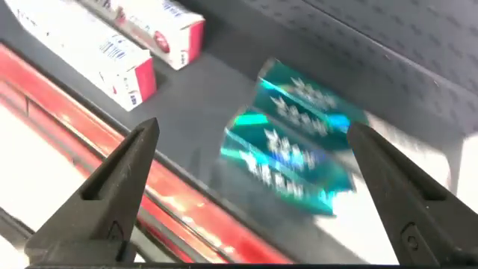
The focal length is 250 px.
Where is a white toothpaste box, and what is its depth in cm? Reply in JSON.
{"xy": [107, 58], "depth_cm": 22.8}
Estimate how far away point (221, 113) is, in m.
0.311
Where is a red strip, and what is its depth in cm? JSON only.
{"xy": [214, 224], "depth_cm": 25.5}
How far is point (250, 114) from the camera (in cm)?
25.4
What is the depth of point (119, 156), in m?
0.095
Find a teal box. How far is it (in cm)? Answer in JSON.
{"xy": [293, 167], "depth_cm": 23.4}
